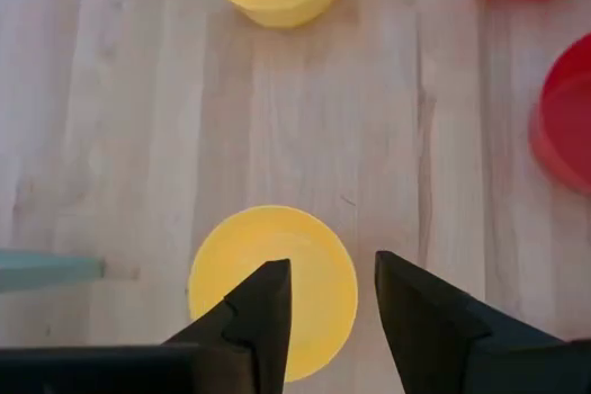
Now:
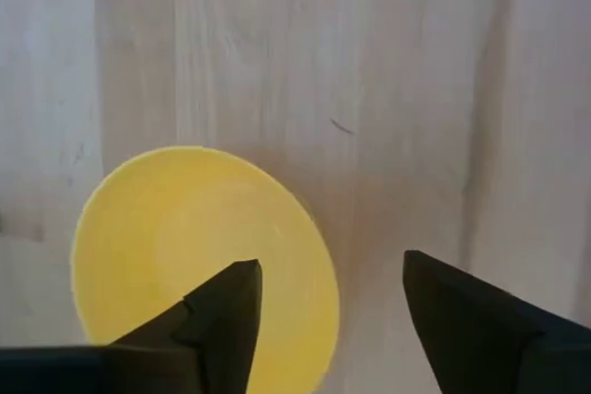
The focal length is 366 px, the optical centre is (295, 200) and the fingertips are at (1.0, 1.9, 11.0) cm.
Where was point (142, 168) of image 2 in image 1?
[240, 220]
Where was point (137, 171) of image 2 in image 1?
[237, 223]
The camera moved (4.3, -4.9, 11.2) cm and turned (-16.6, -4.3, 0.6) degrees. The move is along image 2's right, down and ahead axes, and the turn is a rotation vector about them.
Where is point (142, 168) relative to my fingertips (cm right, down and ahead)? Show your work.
In image 1: (240, 220)
Lens distortion: small
Corrected for the turn = (240, 220) rotated by (16.6, 4.3, -0.6) degrees = (267, 113)
Shift in x = 267 - 142 = 125 px
Pixels from centre = 267 - 295 = -28 px
Depth = (focal length * move right - pixels from centre * move ahead) / shift = (366 * 4.3 - (-28) * 11.2) / 125 = (1573.8 - (-313.6)) / 125 = 1887.4 / 125 = 15.1 cm
Right of the camera = (x - centre x) * depth / focal length = (142 - 295) * 15.1 / 366 = -6.3 cm
Down from the camera = (y - centre y) * depth / focal length = (168 - 200) * 15.1 / 366 = -1.3 cm
From the fingertips = (right, down, depth) - fingertips = (-6.3, -1.3, 15.1) - (1.0, 1.9, 11.0) = (-7.3, -3.2, 4.1) cm
Is that point where the fingertips would close? no
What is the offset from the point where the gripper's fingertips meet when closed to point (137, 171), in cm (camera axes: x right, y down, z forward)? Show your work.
In image 1: (237, 223)
Lens distortion: small
Corrected for the turn = (237, 223) rotated by (16.6, 4.3, -0.6) degrees = (264, 116)
Shift in x = 264 - 137 = 127 px
Pixels from centre = 264 - 295 = -31 px
Depth = (focal length * move right - pixels from centre * move ahead) / shift = (366 * 4.3 - (-31) * 11.2) / 127 = (1573.8 - (-347.2)) / 127 = 1921 / 127 = 15.1 cm
Right of the camera = (x - centre x) * depth / focal length = (137 - 295) * 15.1 / 366 = -6.5 cm
Down from the camera = (y - centre y) * depth / focal length = (171 - 200) * 15.1 / 366 = -1.2 cm
From the fingertips = (right, down, depth) - fingertips = (-6.5, -1.2, 15.1) - (1.0, 1.9, 11.0) = (-7.5, -3.1, 4.1) cm
Is that point where the fingertips would close? no
